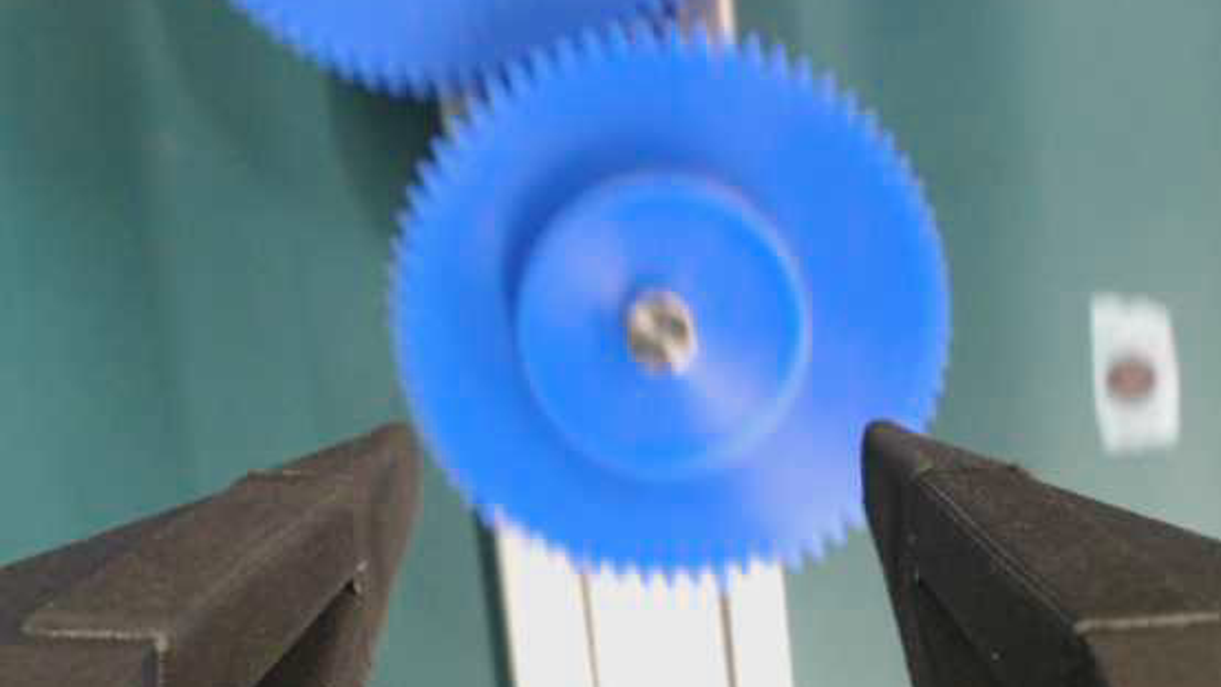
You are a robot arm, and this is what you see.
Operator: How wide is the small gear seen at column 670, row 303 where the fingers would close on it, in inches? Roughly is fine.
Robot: 4 in
